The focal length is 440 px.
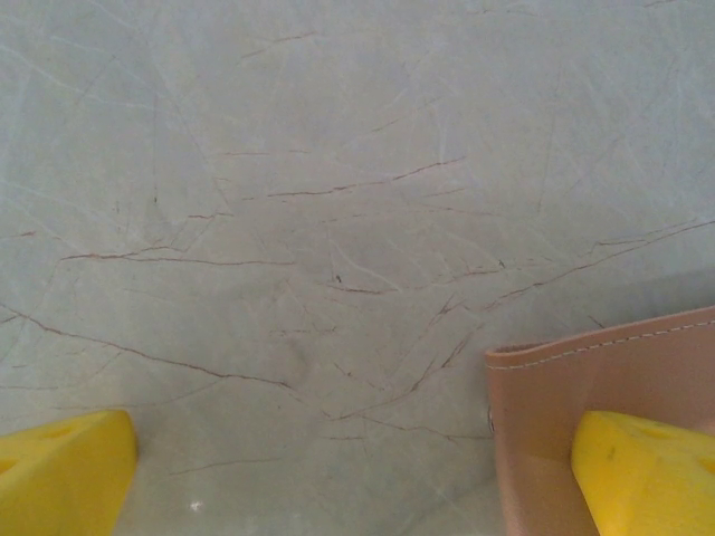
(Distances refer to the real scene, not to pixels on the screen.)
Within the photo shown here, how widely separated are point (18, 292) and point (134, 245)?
0.086 feet

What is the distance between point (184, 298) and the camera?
3.73 inches

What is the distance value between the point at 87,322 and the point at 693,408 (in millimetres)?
132

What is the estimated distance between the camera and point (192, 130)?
3.72 inches

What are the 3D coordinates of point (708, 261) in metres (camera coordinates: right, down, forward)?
(0.085, -0.002, 0.103)

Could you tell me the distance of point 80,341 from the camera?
93mm

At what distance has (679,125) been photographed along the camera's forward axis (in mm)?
102

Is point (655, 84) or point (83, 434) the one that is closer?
point (83, 434)

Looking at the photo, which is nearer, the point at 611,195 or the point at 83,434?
the point at 83,434

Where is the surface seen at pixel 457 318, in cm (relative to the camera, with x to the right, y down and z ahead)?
(2.4, 1.1, 9.9)

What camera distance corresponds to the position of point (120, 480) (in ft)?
0.289

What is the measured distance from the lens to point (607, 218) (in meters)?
0.101

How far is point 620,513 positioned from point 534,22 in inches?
4.04

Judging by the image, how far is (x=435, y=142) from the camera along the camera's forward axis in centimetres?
9.8

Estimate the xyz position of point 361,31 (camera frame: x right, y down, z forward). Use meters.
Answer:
(0.002, -0.053, 0.097)

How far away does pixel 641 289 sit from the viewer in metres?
0.102

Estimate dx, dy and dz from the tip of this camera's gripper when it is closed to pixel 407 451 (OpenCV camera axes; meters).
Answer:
(0.012, 0.006, 0.006)

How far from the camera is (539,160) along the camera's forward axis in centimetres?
10.0

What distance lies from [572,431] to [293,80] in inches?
3.83

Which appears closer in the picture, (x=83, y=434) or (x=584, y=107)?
(x=83, y=434)

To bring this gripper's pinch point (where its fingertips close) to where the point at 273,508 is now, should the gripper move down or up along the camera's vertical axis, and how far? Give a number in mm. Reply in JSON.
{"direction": "down", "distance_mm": 18}

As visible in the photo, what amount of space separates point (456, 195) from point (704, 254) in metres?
0.062

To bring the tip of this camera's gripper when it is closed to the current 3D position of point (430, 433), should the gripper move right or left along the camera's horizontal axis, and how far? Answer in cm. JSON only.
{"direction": "right", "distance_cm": 1.7}

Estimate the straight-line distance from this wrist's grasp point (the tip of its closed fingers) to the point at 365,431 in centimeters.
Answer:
0.6

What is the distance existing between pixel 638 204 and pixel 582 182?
0.015 meters
